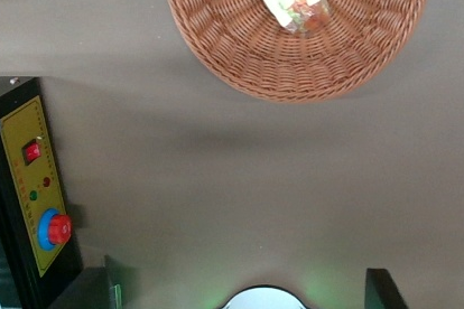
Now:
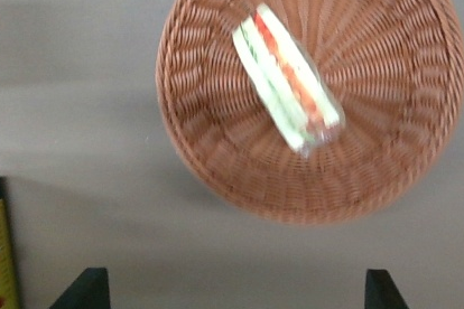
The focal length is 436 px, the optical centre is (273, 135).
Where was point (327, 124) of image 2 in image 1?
[310, 4]
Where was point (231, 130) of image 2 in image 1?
[231, 24]
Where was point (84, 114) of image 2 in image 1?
[103, 17]
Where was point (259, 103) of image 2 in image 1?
out of view
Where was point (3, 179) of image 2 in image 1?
[39, 79]
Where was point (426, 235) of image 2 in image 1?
[403, 114]
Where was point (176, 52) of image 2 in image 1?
out of view
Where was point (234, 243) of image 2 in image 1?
[239, 127]
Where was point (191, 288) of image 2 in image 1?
[204, 168]
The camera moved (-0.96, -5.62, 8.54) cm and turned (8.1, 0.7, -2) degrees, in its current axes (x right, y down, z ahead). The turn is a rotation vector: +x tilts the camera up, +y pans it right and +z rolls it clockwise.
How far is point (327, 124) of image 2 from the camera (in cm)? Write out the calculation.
In image 1: (310, 4)
Lens distortion: small
With the camera's turn undone = (310, 4) rotated by (-8.1, -0.7, 2) degrees = (307, 70)
Shift in y = 70 - 124 = -54 px
Pixels from centre = 70 - 135 = -65 px
Depth = (focal length · move down - pixels from centre · move ahead) / shift = (436 · (-5.62) - (-65) · 8.54) / (-54) = (-2450.32 - (-555.1)) / (-54) = -1895.22 / (-54) = 35.1 cm
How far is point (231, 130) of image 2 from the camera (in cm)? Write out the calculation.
In image 1: (231, 24)
Lens distortion: small
With the camera's turn undone = (231, 24) rotated by (-8.1, -0.7, 2) degrees = (229, 86)
Shift in y = 86 - 130 = -44 px
Pixels from centre = 86 - 135 = -49 px
Depth = (focal length · move down - pixels from centre · move ahead) / shift = (436 · (-5.62) - (-49) · 8.54) / (-44) = (-2450.32 - (-418.46)) / (-44) = -2031.86 / (-44) = 46.2 cm
